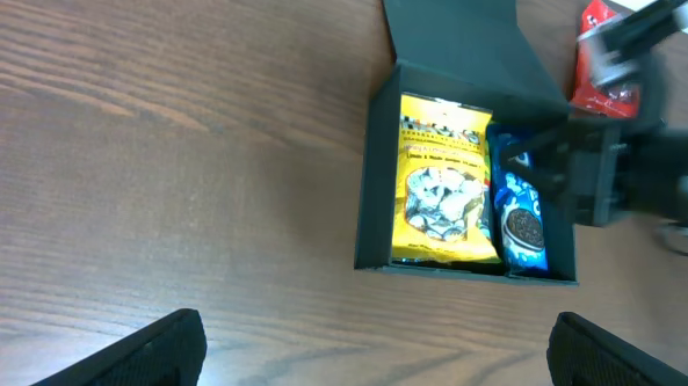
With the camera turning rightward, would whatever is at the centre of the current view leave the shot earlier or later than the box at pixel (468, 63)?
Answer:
earlier
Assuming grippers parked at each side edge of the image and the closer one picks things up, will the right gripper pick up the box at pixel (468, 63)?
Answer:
yes
